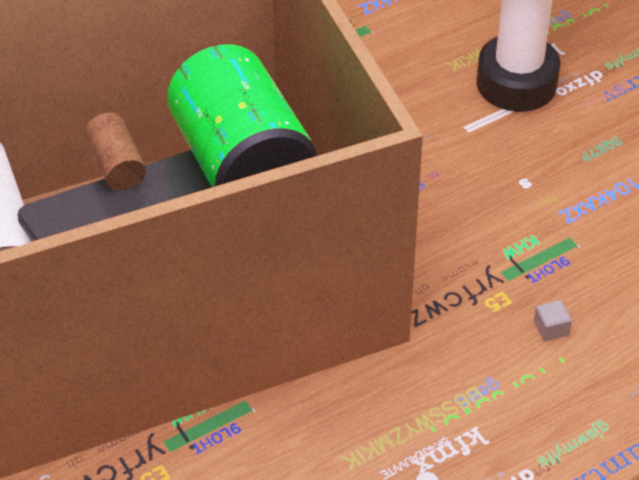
Operator: How far is the can at pixel <235, 115> from the block at pixel <552, 320>?
Robot: 30.0 cm
Operator: Distance from camera to the block at pixel <552, 320>: does it exceed 300 cm? True or false?
Robot: false
Operator: Distance of the cylinder at pixel <115, 151> from the lens?
Robot: 111.2 cm
Operator: distance from camera to the can at pixel <235, 115>?
Robot: 108.5 cm
Operator: What's the distance from my viewpoint to the surface at <211, 433>?
Robot: 117.0 cm
Operator: How far back from the lens is the surface at <262, 454>?
Robot: 115.8 cm
